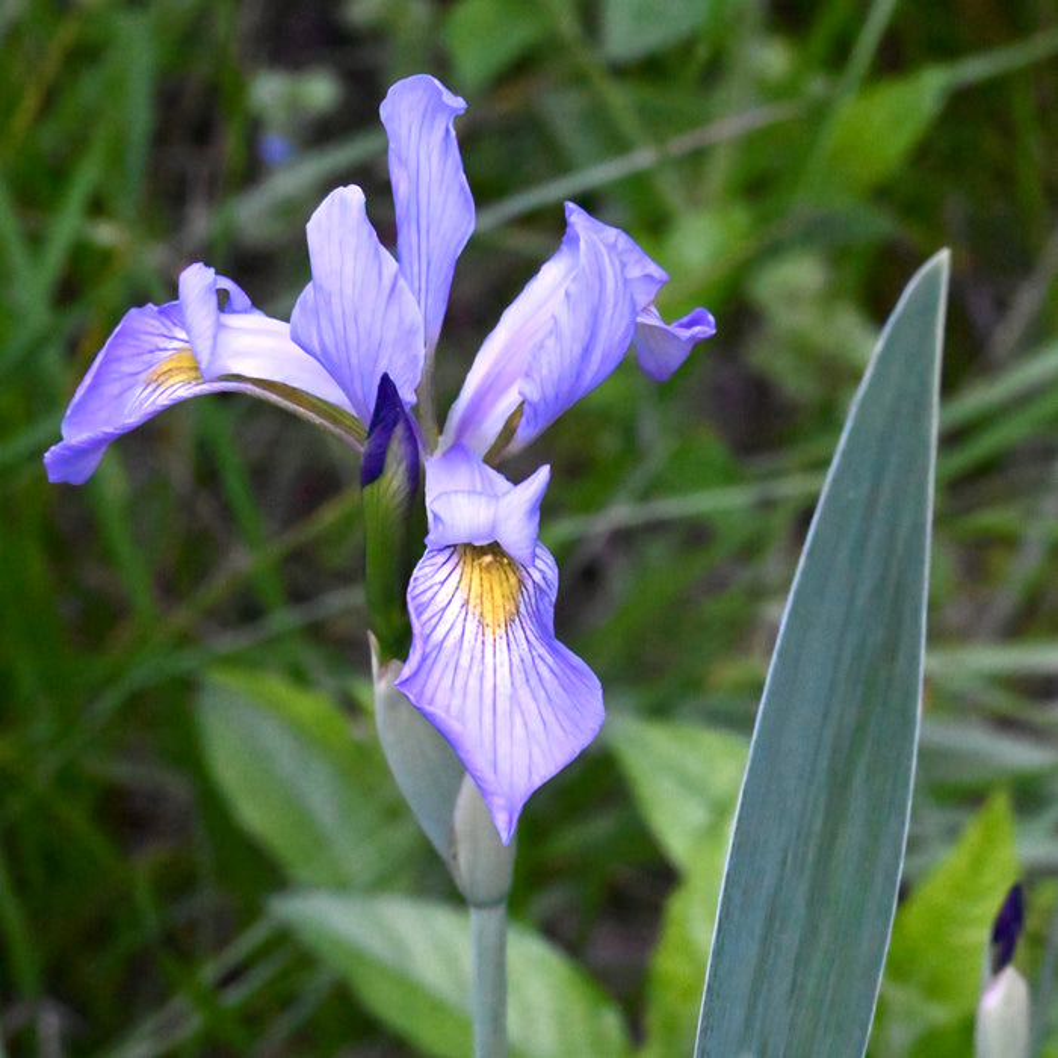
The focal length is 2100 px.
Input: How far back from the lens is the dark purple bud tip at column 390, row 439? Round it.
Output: Approximately 27 centimetres.
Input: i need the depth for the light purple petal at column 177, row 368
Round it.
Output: Approximately 32 centimetres.
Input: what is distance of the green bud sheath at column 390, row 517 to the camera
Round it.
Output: Approximately 28 centimetres.
